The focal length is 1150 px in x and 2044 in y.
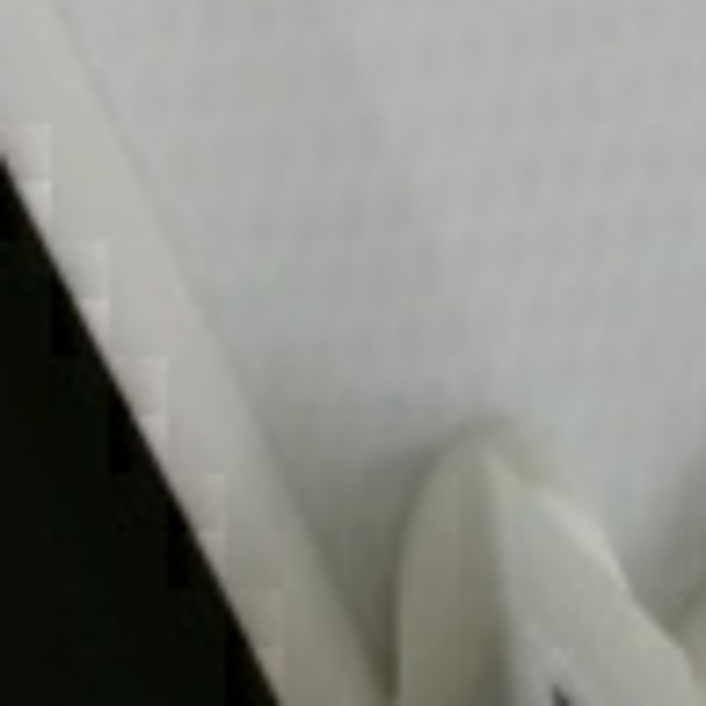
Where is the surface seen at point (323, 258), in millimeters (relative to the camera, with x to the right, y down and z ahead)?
(-4, -8, 175)

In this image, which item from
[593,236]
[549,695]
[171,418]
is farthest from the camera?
[593,236]

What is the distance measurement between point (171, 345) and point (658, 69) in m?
0.075

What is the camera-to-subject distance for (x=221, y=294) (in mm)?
176

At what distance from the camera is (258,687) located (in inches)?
7.19

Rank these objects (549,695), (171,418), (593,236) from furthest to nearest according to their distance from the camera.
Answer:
1. (593,236)
2. (171,418)
3. (549,695)

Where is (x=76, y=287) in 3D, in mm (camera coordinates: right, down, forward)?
(-34, -4, 150)

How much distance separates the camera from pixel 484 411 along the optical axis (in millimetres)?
176

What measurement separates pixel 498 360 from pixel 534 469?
0.44 inches

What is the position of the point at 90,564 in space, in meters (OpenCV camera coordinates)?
(-0.039, 0.018, 0.181)

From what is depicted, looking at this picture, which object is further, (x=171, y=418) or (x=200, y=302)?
(x=200, y=302)

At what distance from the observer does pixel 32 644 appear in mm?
183

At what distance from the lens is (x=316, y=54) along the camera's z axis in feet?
0.565

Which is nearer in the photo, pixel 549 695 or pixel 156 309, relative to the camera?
pixel 549 695

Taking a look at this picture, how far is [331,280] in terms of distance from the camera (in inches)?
6.90

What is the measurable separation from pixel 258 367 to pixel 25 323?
0.033 metres

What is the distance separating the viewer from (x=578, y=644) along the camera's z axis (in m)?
0.105

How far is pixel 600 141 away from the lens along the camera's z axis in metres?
0.172

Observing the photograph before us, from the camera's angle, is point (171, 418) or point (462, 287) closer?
point (171, 418)

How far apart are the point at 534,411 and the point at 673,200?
0.092ft

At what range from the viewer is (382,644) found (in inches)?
7.11

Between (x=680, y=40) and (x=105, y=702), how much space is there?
0.344ft

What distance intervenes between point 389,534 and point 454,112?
0.124ft
